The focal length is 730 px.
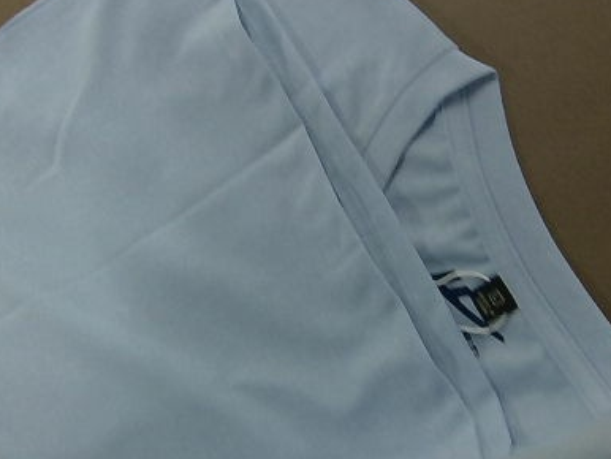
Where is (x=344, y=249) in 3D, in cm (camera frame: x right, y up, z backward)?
(1.7, -0.9, -33.3)

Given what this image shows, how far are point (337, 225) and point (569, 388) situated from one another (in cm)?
11.6

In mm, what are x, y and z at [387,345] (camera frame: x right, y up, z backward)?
(36, -51, -325)

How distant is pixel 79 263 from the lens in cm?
39.1

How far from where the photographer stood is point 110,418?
14.99 inches

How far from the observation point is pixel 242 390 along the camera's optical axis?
351 mm

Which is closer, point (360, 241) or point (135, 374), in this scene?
point (360, 241)

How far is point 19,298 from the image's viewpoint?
40.7 centimetres

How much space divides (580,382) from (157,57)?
0.249 meters

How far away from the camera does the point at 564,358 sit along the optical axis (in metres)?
0.297

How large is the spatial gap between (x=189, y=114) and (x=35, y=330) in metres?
0.150

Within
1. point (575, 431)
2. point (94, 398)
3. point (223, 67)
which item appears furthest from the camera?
point (94, 398)

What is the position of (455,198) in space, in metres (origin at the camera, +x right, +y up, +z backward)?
(0.063, 0.013, -0.314)

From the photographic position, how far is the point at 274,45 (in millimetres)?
347

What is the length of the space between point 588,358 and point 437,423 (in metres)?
0.067

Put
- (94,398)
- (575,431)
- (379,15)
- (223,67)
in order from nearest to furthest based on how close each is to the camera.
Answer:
(575,431)
(379,15)
(223,67)
(94,398)

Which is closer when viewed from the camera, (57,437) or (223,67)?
(223,67)

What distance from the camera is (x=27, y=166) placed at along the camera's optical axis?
0.407 metres

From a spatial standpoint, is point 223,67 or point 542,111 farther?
point 223,67

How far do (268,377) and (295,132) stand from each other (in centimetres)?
11.6

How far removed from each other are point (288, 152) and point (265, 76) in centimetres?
3.9

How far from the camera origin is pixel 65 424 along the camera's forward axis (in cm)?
39.2

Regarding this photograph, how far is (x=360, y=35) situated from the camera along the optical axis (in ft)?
1.073
